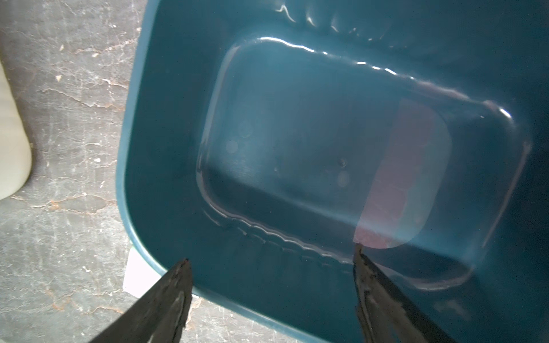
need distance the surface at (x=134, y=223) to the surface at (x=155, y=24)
About 3.7 inches apart.
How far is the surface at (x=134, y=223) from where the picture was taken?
4.0 inches, roughly.
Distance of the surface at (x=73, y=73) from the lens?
It's about 6.7 inches away.
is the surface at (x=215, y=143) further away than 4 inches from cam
yes
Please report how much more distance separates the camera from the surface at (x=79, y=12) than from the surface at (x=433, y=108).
The surface at (x=79, y=12) is 1.1 inches farther back.
